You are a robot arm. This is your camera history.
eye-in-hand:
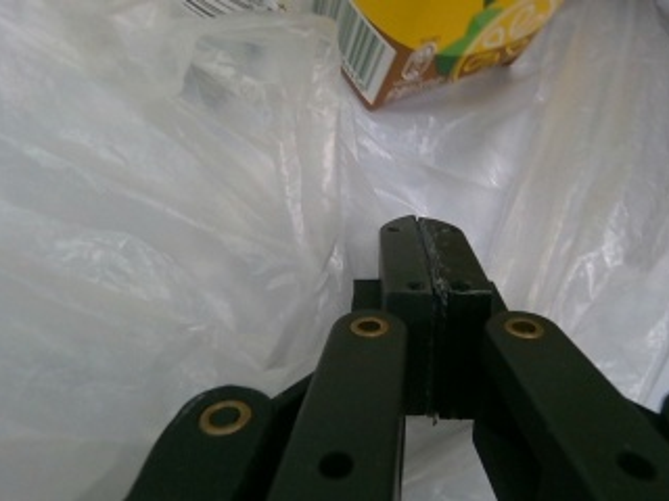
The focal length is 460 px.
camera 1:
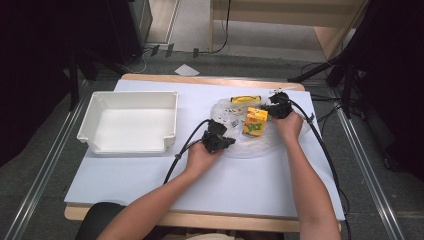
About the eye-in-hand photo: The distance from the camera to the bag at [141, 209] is 0.096 m.
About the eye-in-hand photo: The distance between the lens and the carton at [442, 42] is 0.116 m.
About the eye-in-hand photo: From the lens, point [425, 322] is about 0.079 m away.
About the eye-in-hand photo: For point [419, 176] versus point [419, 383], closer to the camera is point [419, 383].
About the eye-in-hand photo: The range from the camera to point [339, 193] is 0.108 m.
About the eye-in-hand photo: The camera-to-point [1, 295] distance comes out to 0.098 m.
